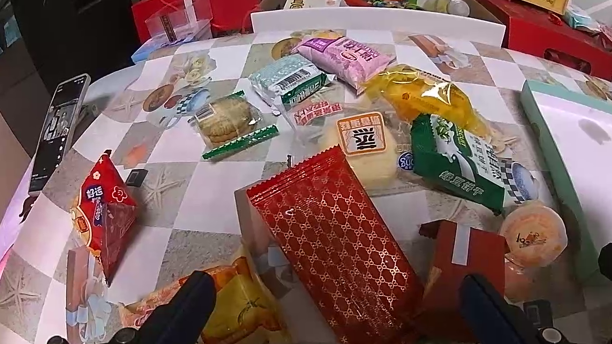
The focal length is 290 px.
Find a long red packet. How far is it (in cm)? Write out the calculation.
Position in the image: (333, 244)
Edges: (304, 286), (390, 231)
Span in the image = √((390 - 304)² + (286 - 231)²) = 102 px
True span ≈ 5.4 cm
Distance from the camera = focal length × true span / span in the image = 290 × 5.4 / 102 = 15.4 cm
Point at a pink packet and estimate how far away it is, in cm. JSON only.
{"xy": [346, 56], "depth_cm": 26.8}
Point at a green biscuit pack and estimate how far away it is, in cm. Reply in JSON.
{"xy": [460, 164], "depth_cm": 17.1}
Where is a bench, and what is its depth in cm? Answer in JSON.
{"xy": [173, 158], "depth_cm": 23.3}
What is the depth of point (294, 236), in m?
0.15
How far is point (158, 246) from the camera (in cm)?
18.1
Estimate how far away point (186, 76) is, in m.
0.32
